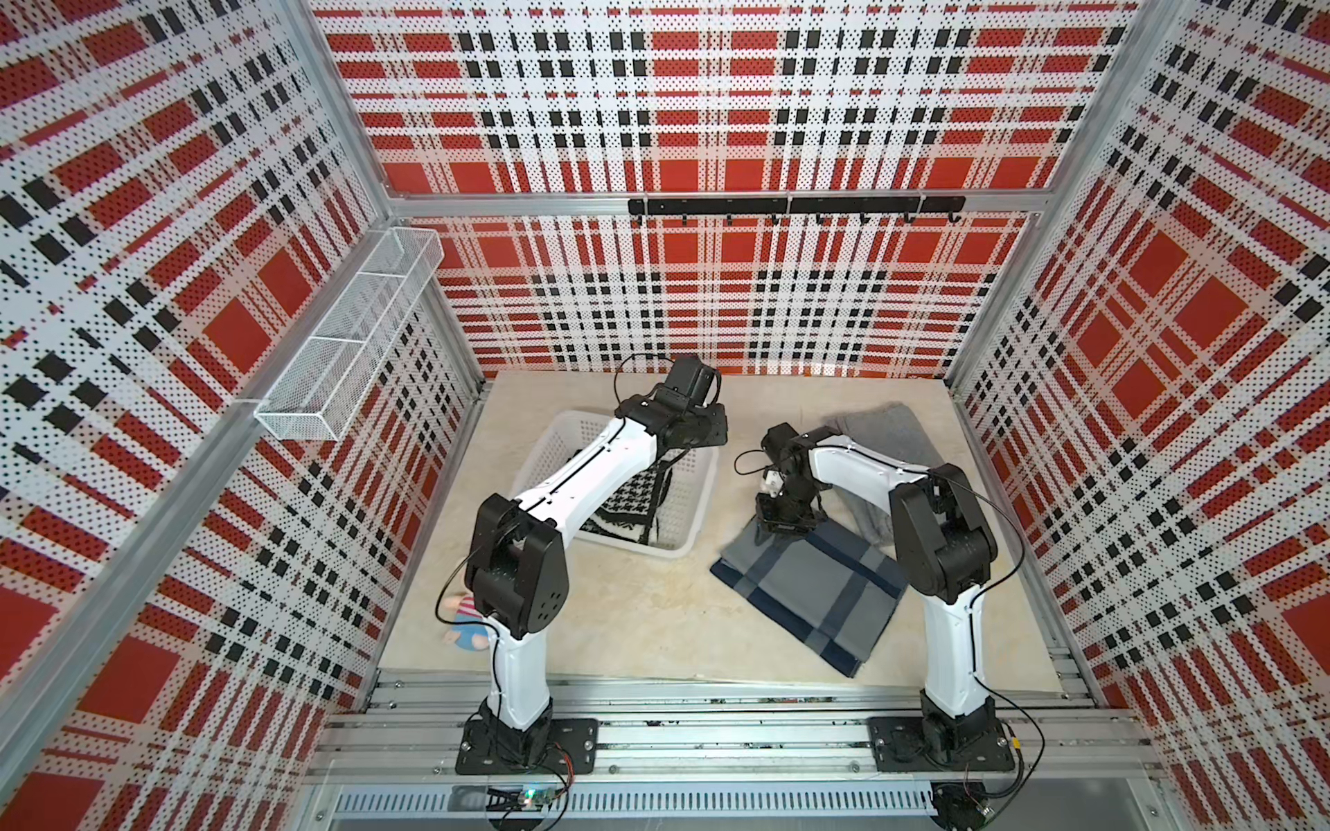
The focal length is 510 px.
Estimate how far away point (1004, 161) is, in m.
0.876
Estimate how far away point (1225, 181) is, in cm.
64.1
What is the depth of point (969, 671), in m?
0.613
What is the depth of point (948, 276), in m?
1.066
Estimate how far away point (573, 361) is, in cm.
126.5
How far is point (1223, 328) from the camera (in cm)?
64.0
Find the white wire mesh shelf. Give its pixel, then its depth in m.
(316, 396), 0.697 m
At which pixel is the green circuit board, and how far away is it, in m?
(499, 798), 0.734 m
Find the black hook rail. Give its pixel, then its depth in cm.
(775, 206), 90.0 cm
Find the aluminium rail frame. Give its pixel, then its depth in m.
(682, 753), 0.746 m
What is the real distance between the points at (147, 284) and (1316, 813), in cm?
137.1
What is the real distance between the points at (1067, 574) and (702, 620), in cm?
66.3
